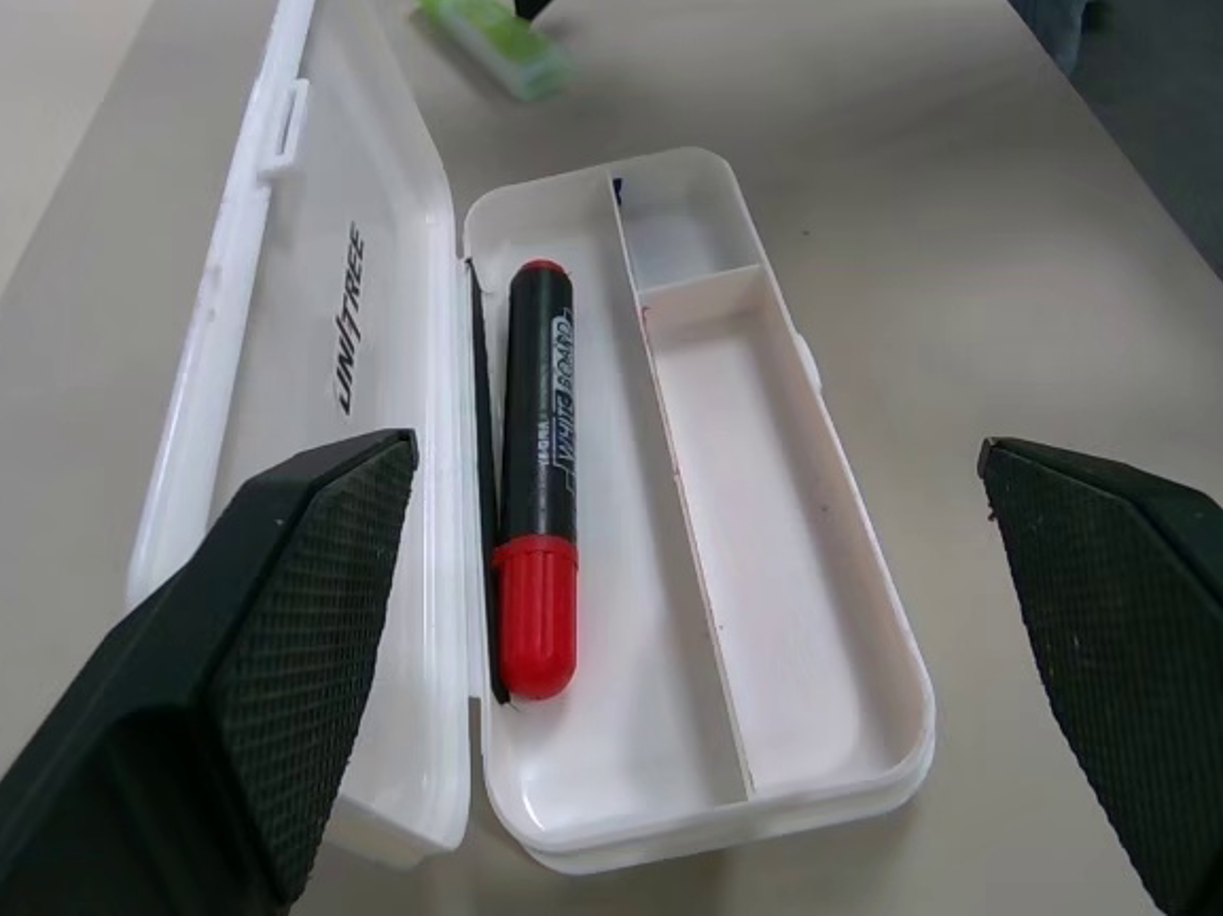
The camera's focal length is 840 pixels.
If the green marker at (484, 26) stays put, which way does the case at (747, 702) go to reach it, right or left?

left

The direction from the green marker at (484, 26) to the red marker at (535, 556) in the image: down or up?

down

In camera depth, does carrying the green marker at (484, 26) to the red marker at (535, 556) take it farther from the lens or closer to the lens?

closer

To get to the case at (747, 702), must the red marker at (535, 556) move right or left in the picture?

right

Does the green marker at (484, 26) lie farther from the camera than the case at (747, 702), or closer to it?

farther

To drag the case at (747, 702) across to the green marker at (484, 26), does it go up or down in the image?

up

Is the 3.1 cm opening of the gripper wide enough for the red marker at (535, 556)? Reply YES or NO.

YES

